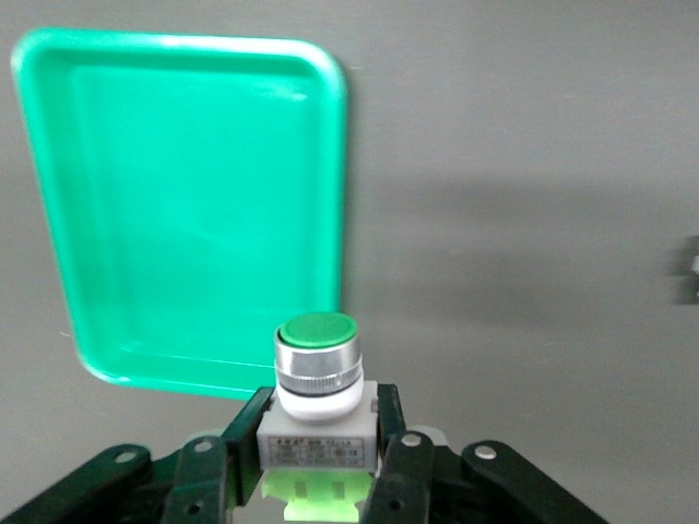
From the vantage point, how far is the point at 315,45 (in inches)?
13.10

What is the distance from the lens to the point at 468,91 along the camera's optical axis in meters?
0.33

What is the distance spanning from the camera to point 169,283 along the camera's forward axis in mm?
425

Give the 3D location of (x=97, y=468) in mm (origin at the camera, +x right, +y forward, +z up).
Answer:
(-64, 105, -50)

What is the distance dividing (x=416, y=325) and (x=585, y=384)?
0.18 metres

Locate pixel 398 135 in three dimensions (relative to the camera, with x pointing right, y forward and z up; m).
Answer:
(0.038, 0.351, 0.109)

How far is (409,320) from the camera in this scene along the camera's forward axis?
413 mm

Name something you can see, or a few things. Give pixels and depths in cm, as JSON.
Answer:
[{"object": "green button", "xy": [317, 377], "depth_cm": 12.9}, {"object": "green tray", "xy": [187, 207], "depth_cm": 39.3}]

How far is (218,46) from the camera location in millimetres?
323

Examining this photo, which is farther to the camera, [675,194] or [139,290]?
[139,290]

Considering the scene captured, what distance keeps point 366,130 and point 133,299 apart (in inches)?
11.55

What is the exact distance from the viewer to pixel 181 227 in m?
0.40

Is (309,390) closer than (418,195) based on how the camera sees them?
Yes

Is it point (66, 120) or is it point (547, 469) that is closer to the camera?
point (66, 120)

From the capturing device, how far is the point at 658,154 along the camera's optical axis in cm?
33.4

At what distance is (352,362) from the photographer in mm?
134

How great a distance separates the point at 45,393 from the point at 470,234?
0.52 meters

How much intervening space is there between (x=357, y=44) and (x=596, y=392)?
0.39 meters
